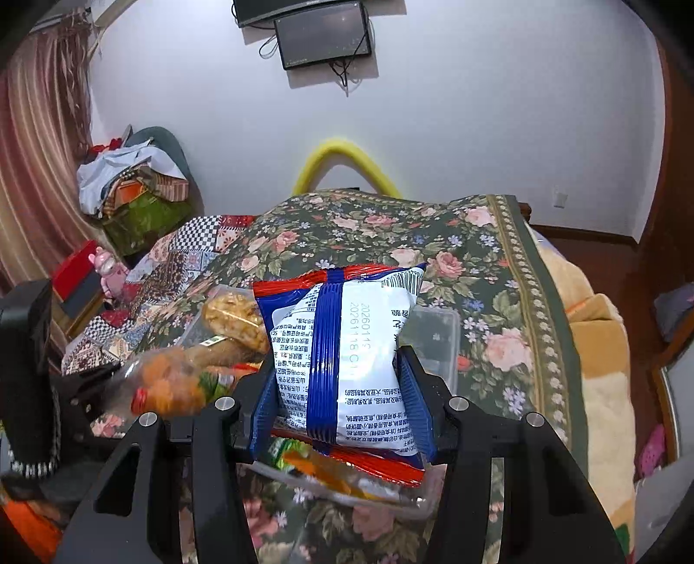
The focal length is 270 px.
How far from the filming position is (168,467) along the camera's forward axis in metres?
0.054

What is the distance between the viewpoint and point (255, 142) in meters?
1.199

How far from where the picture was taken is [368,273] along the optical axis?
0.408ft

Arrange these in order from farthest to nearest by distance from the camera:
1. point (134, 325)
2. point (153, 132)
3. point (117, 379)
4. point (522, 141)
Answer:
point (153, 132) > point (522, 141) > point (134, 325) > point (117, 379)

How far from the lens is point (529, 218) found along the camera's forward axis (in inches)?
23.65

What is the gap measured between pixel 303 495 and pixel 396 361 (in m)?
0.166

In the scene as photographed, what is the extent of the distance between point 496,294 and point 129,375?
1.241ft

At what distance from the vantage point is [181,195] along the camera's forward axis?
1258mm

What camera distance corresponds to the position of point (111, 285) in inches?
28.40

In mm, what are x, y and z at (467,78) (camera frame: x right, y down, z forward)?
(572, -931, 812)

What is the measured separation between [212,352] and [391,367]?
0.182 meters

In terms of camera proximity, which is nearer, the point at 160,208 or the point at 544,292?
the point at 544,292

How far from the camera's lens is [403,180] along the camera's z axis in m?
1.240

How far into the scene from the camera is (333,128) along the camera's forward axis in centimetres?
111.3

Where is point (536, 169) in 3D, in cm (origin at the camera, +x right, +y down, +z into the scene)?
(103.2, -61.8, 101.8)

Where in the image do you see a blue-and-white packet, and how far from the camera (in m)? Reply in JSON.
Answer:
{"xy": [342, 346], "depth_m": 0.102}

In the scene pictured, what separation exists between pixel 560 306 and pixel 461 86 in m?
1.135

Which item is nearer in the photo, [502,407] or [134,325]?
[502,407]
